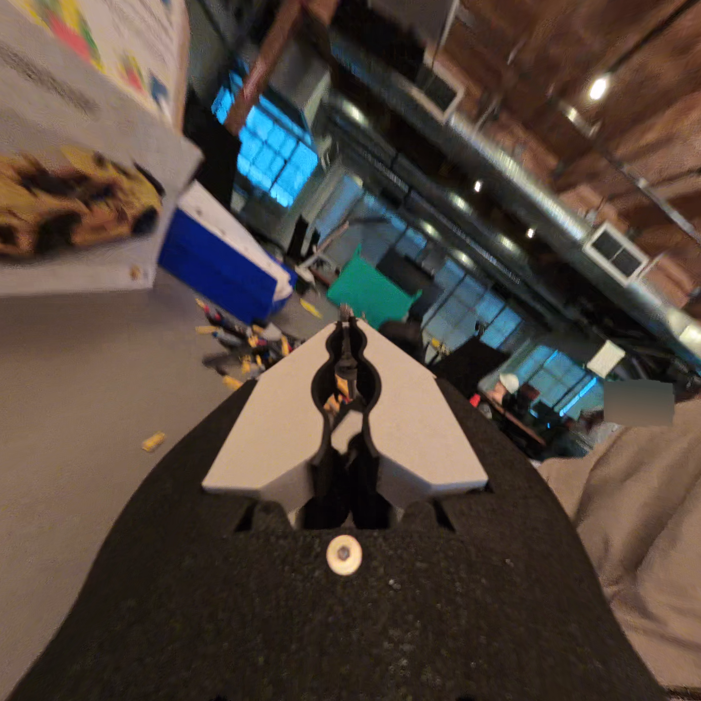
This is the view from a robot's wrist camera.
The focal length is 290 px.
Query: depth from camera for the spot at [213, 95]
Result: Looks like 452.9cm.
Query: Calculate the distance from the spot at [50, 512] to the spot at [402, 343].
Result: Roughly 25.9cm.
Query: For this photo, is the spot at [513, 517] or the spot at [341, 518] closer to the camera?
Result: I'd say the spot at [513, 517].
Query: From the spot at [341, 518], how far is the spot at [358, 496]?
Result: Around 1.9cm, point to point.
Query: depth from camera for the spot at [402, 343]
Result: The spot at [402, 343] sits about 28.3cm away.
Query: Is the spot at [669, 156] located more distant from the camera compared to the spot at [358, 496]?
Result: Yes.
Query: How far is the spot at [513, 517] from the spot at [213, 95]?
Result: About 634.3cm, straight-line.
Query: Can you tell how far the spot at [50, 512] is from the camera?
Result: Somewhere near 15.1cm.
